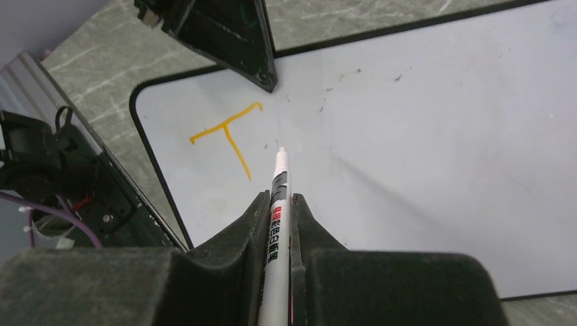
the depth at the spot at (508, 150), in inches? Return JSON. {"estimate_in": 9.8}
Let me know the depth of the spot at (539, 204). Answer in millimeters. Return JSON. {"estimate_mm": 272}
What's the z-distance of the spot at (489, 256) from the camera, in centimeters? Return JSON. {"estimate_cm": 30.5}
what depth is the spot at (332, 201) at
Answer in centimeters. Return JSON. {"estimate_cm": 28.2}
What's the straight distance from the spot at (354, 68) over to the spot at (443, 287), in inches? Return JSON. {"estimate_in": 8.5}
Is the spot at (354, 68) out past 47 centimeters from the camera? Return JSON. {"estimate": false}
